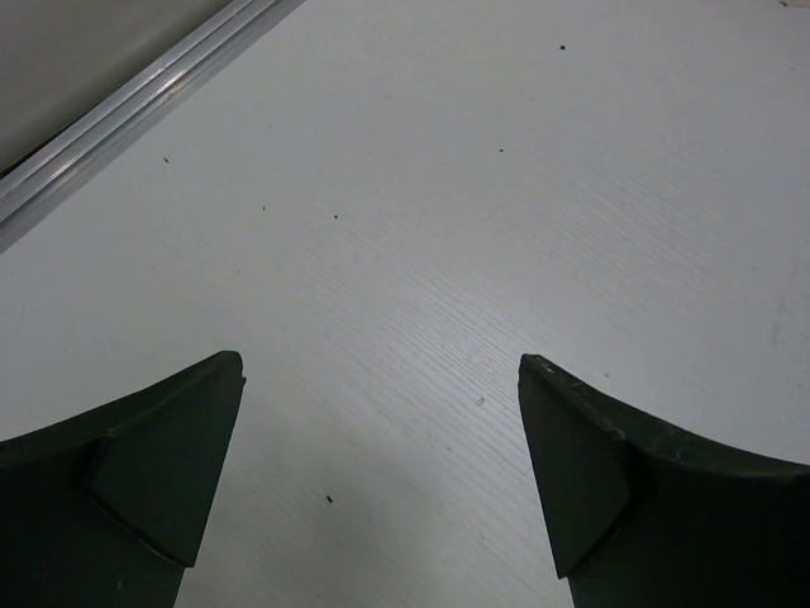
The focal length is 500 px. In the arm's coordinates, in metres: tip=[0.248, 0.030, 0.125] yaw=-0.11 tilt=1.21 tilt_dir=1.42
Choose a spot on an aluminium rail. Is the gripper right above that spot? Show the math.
Aluminium rail: at (114, 122)
Where the gripper would land: (359, 411)
Gap right in the image ≈ -0.166 m
Gap up in the image ≈ 0.186 m
Image right, in the arm's axes = (cos(yaw), sin(yaw)) = (cos(-0.11), sin(-0.11)) = (0.994, -0.110)
Image up, in the arm's axes = (-sin(yaw), cos(yaw)) = (0.110, 0.994)
Move = gap right × image right + gap up × image up = -0.166 × (0.994, -0.110) + 0.186 × (0.110, 0.994) = (-0.145, 0.203) m
Target = tip + move = (0.248, 0.030) + (-0.145, 0.203) = (0.103, 0.233) m
Length of the move = √((-0.145)² + 0.203²) = 0.249 m
Lined up (within 0.02 m)? 0.249 ≥ 0.02, so no
